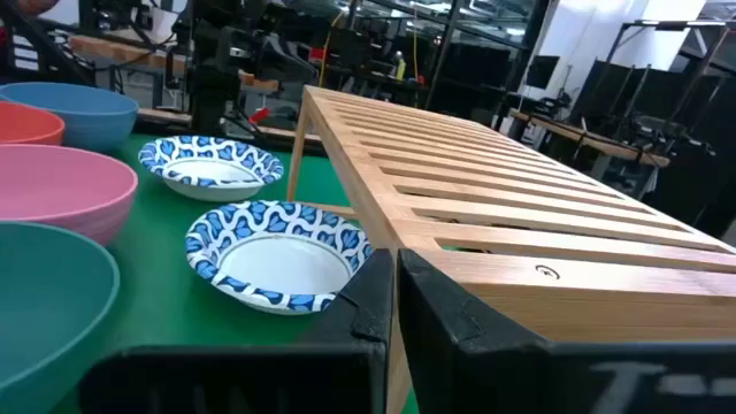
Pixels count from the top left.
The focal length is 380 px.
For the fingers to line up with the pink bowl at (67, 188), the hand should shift 31.4 centimetres to the left.
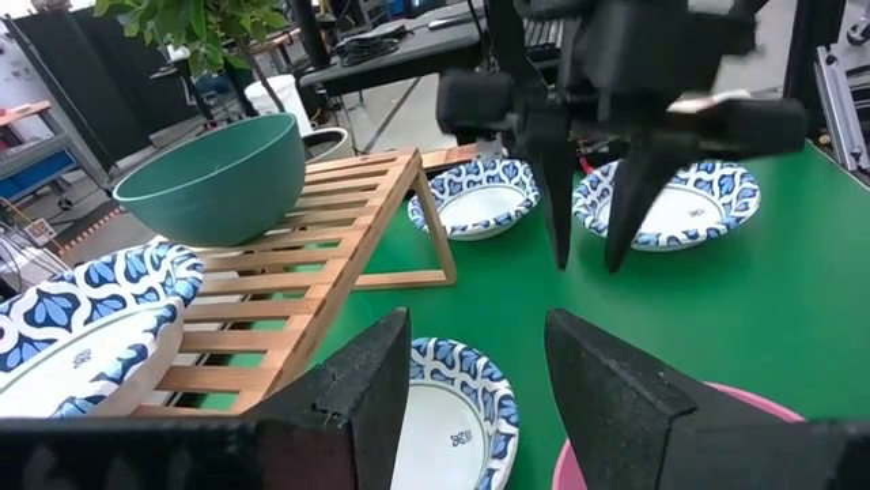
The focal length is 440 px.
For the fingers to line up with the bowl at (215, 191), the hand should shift 17.0 centimetres to the left.
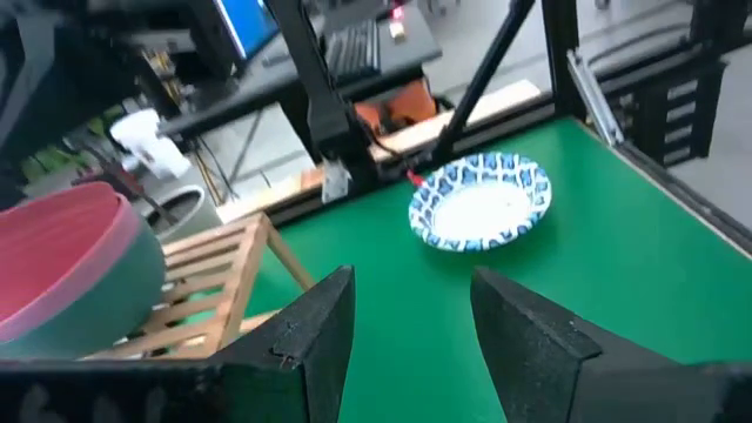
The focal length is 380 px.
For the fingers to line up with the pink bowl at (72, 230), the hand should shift 28.5 centimetres to the left.
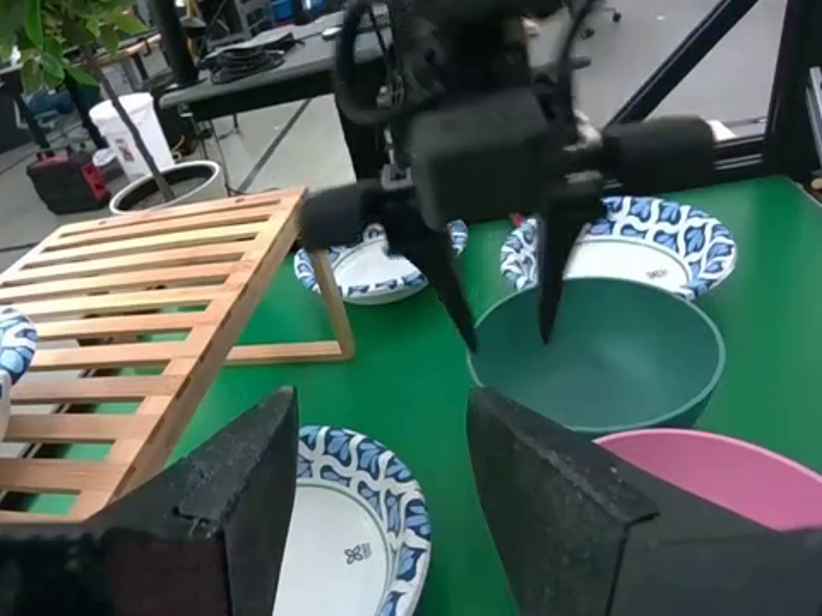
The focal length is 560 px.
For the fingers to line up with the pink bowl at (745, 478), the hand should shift 18.6 centimetres to the right.
